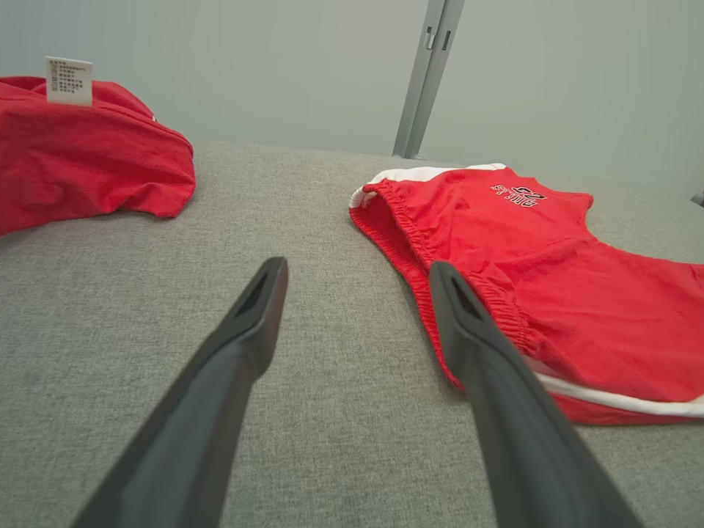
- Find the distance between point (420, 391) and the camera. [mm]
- Estimated at 202 mm.
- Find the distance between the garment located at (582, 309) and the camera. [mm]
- Estimated at 264 mm.
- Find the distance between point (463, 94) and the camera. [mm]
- Estimated at 734 mm.
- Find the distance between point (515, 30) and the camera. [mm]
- Estimated at 667 mm.
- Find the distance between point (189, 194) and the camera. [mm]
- Estimated at 283 mm.
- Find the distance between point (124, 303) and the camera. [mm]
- Estimated at 207 mm.
